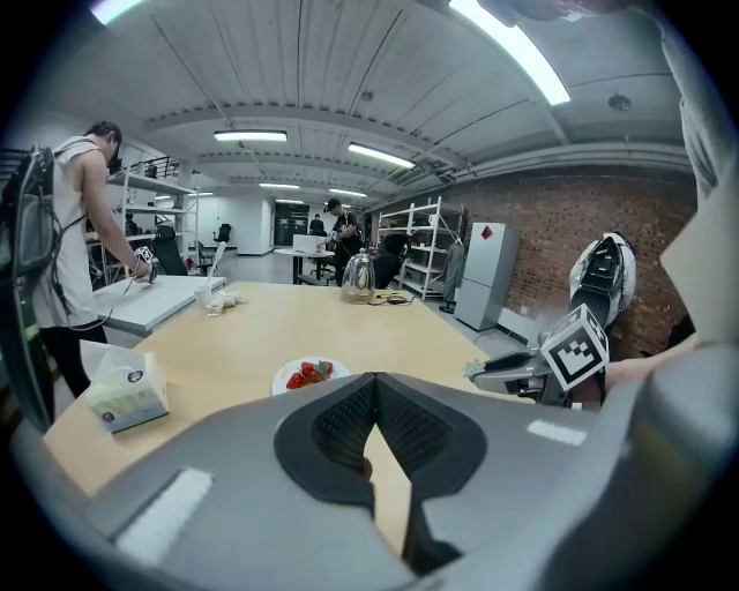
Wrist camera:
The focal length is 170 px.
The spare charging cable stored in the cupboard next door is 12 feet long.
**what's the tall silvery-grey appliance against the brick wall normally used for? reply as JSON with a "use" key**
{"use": "keeping food and drinks cold"}

**Which object lies further away from the lens, the point at [346, 182] or the point at [386, 245]?**
point at [346, 182]

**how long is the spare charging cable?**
The spare charging cable is 12 feet long.

**Say the depth of the plate at [283, 378]. Answer in meters. A rough figure will do. Digits only.**
0.3

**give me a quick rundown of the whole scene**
It's a big indoor workspace with a brick wall, ceiling strip lights and white shelving, and several people are working in it. In front is a light wooden table with a plate of red food, a tissue box and a shiny kettle. A dark gripper fills the bottom of the view, and another gripper with a marker cube is on the right.

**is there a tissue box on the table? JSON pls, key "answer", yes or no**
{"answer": "yes"}

**Which is the more faraway one, the point at [306, 154] or the point at [394, 191]?**
point at [394, 191]

